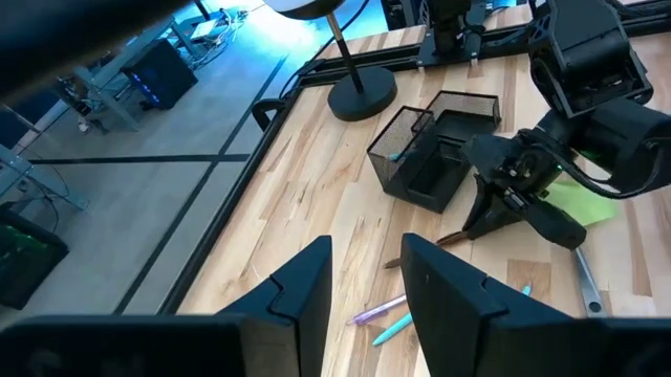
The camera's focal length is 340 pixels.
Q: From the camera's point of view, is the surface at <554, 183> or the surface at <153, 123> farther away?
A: the surface at <153, 123>
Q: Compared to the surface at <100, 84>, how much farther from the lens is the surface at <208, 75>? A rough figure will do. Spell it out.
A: fifty-four centimetres
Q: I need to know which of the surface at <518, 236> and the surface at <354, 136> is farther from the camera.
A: the surface at <354, 136>
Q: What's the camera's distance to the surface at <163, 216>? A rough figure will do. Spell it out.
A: two hundred twenty-three centimetres
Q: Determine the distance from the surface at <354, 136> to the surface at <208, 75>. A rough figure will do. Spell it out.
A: three hundred thirty-seven centimetres
